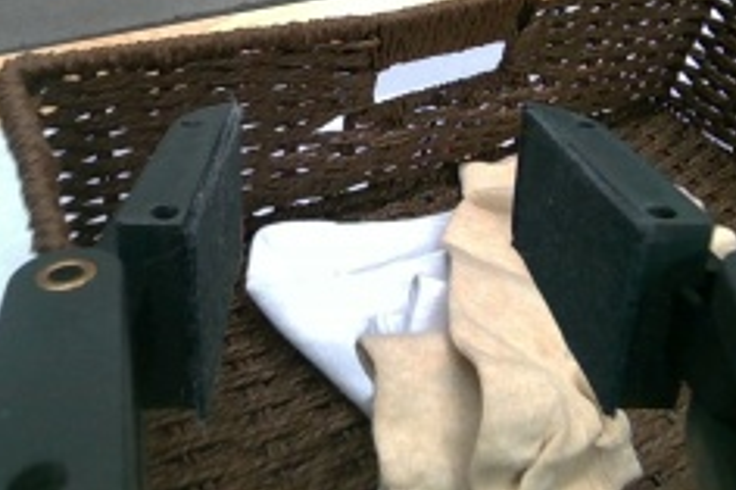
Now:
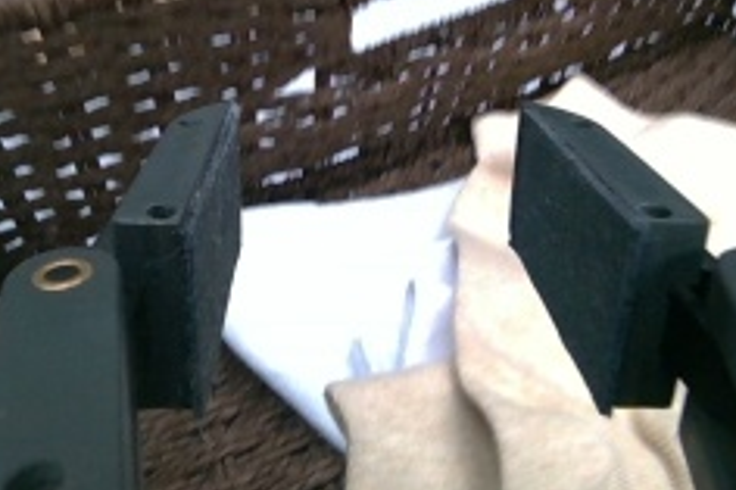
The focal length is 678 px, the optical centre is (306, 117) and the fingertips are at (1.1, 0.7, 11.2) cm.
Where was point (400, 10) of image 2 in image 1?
[412, 75]
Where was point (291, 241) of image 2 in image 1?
[315, 250]
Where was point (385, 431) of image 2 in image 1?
[400, 369]
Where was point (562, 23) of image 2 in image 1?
[533, 94]
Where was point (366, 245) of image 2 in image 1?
[375, 254]
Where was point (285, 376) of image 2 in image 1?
[317, 342]
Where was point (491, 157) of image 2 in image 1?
[474, 193]
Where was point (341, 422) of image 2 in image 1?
[369, 363]
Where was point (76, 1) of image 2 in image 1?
[190, 51]
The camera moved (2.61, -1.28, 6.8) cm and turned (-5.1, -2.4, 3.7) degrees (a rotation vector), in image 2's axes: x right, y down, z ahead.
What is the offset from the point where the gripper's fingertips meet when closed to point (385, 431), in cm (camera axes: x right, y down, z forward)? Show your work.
In image 1: (400, 369)
Lens distortion: small
Without the rotation = (400, 369) rotated by (5.1, 2.4, -3.7) degrees = (440, 297)
Disparity in y = 297 - 431 = -134 px
Pixels from centre = 297 - 117 = 180 px
Depth = (focal length * move down - pixels from centre * move ahead) / disparity = (678 * (-1.28) - 180 * 6.8) / (-134) = (-867.84 - 1224) / (-134) = -2091.84 / (-134) = 15.6 cm
Right of the camera = (x - centre x) * depth / focal length = (385 - 306) * 15.6 / 678 = 1.8 cm
Down from the camera = (y - centre y) * depth / focal length = (431 - 117) * 15.6 / 678 = 7.2 cm
From the fingertips = (right, down, depth) - fingertips = (1.8, 7.2, 15.6) - (1.1, 0.7, 11.2) = (0.7, 6.5, 4.4) cm
Would the fingertips close on that exact spot? no
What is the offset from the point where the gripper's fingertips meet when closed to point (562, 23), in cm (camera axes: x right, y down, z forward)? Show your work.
In image 1: (533, 94)
Lens distortion: small
Without the rotation = (533, 94) rotated by (5.1, 2.4, -3.7) degrees = (563, 17)
Disparity in y = 17 - 23 = -6 px, too small to triangulate
Depth: about 28.0 cm
Right of the camera = (x - centre x) * depth / focal length = (562 - 306) * 28.0 / 678 = 10.6 cm
Down from the camera = (y - centre y) * depth / focal length = (23 - 117) * 28.0 / 678 = -3.9 cm
From the fingertips = (right, down, depth) - fingertips = (10.6, -3.9, 28.0) - (1.1, 0.7, 11.2) = (9.5, -4.6, 16.8) cm
Would the fingertips close on that exact spot? no
